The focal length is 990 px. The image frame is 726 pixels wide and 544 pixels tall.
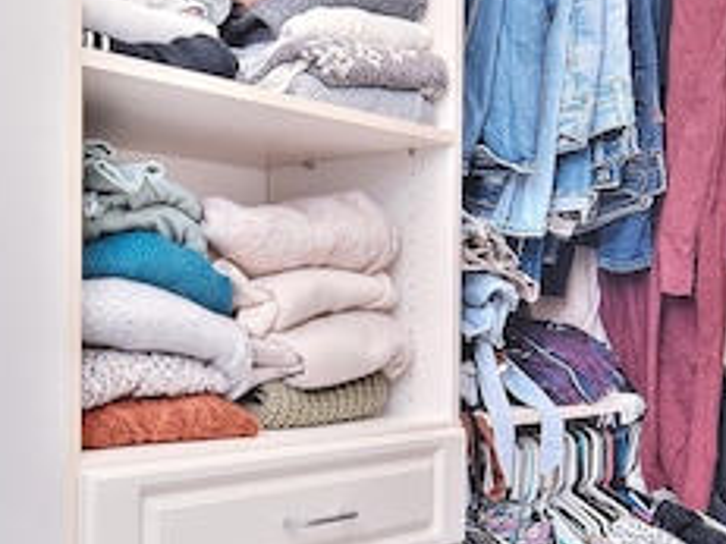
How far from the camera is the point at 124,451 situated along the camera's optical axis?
37.6 inches

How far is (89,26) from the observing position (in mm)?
1001

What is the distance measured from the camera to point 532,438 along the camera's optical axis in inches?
63.2

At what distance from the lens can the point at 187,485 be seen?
942 millimetres

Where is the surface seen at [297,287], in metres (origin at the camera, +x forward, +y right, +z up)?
(1.22, -0.09, -0.02)

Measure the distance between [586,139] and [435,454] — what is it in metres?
0.53

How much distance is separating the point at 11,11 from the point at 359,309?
0.60 meters

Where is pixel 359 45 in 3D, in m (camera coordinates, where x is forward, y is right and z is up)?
(1.23, -0.01, 0.27)

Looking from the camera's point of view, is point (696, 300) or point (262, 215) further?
point (696, 300)

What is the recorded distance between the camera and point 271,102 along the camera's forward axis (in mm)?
1093

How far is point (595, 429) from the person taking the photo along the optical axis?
1727 millimetres

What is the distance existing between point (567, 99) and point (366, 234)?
1.33 ft

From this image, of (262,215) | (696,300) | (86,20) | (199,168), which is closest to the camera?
(86,20)

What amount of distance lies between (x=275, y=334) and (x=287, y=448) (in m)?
0.17

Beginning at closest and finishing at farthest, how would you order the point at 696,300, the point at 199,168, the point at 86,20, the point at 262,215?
the point at 86,20, the point at 262,215, the point at 199,168, the point at 696,300

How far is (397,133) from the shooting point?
4.18 feet

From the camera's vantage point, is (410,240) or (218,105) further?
(410,240)

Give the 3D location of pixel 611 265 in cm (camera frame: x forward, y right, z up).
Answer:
(175, 40, 1)

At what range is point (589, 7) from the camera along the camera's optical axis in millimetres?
1556

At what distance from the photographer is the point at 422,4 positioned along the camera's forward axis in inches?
54.5

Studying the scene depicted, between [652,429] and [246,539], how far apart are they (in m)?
1.04

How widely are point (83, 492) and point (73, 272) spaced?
0.66ft

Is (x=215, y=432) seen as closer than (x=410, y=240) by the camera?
Yes
